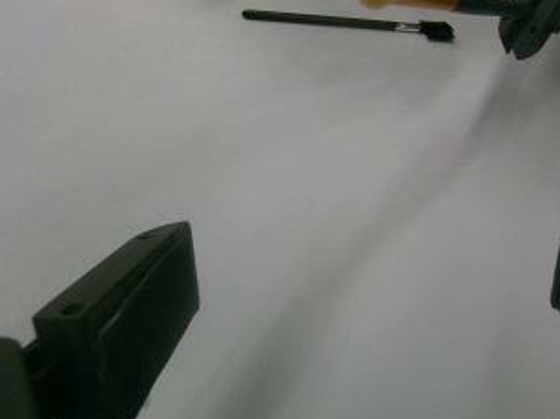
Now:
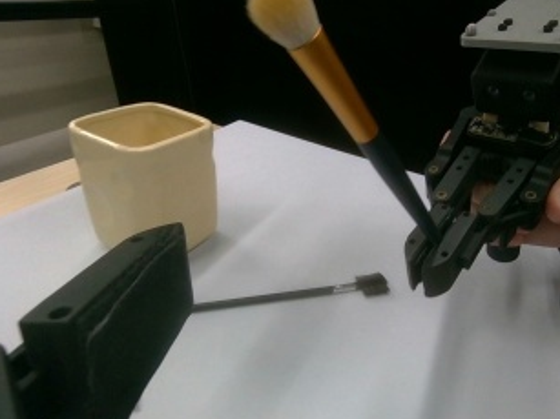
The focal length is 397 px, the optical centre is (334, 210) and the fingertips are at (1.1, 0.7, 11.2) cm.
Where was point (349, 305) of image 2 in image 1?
[411, 46]
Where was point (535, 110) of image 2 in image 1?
out of view
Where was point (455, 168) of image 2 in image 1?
out of view
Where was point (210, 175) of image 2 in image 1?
out of view
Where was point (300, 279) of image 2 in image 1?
[362, 8]
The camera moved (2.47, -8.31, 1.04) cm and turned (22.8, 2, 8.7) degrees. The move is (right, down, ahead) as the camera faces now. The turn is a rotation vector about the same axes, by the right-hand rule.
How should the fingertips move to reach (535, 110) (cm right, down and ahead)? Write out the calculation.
Match in image 1: out of view, so can't triangulate
Depth ≈ 20.5 cm
Right of the camera ≈ 10.5 cm
Down from the camera ≈ -5.3 cm
Offset = (right, down, depth) − fingertips = (10.5, -5.3, 20.5) − (1.1, 0.7, 11.2) = (9.4, -6.0, 9.3) cm
Between the fingers? no
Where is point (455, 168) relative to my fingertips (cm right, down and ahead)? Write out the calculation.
Match in image 1: out of view, so can't triangulate
Depth ≈ 22.0 cm
Right of the camera = (x − centre x) × depth ÷ focal length = (455 − 334) × 22.0 ÷ 397 = 6.7 cm
Down from the camera = (y − centre y) × depth ÷ focal length = (168 − 210) × 22.0 ÷ 397 = -2.3 cm
Offset = (right, down, depth) − fingertips = (6.7, -2.3, 22.0) − (1.1, 0.7, 11.2) = (5.6, -3.0, 10.8) cm
Between the fingers? no
